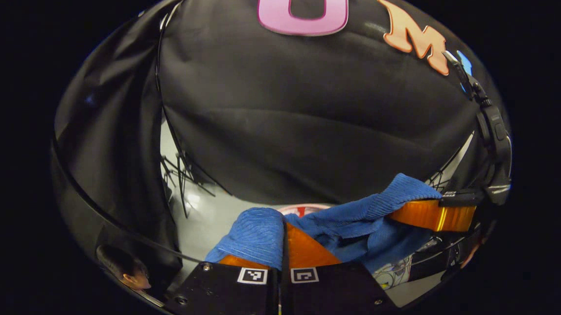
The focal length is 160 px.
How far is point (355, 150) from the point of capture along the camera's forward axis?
0.53 meters

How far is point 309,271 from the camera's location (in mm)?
62

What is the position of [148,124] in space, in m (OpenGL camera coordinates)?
(-0.463, 0.134, -0.393)

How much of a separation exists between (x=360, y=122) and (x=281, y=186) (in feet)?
1.51

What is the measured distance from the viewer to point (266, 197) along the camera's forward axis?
79.5cm

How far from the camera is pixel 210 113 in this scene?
1.505 ft

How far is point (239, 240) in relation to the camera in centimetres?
10.1

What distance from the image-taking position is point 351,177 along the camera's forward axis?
0.62 meters

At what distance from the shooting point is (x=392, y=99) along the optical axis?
0.38 meters

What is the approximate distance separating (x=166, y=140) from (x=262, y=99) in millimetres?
555

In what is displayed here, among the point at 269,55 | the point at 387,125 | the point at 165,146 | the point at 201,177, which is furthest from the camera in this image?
the point at 201,177

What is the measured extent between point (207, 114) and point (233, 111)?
0.321 feet

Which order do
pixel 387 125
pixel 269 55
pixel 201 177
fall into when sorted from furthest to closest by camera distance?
1. pixel 201 177
2. pixel 387 125
3. pixel 269 55

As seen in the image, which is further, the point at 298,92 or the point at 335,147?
the point at 335,147

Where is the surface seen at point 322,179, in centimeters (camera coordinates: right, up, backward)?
(17.8, -10.5, -64.3)

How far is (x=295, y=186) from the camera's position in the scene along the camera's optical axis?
0.70 m

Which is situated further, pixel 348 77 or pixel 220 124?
pixel 220 124

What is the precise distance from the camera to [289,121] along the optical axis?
470 mm

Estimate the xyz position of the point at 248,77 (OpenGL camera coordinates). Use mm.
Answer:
(-89, 257, -379)

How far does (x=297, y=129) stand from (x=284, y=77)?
189 millimetres

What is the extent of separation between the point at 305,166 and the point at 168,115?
1.946ft

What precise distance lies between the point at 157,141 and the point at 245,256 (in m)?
0.62

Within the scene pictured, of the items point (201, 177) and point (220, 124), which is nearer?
point (220, 124)
